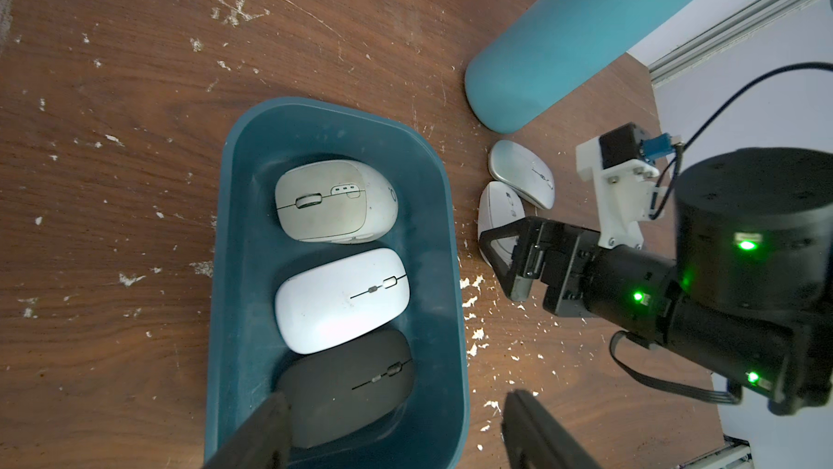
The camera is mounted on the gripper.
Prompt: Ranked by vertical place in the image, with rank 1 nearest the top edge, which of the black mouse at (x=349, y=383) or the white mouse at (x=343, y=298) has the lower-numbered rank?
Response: The white mouse.

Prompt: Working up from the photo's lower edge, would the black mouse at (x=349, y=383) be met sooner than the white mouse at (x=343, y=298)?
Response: Yes.

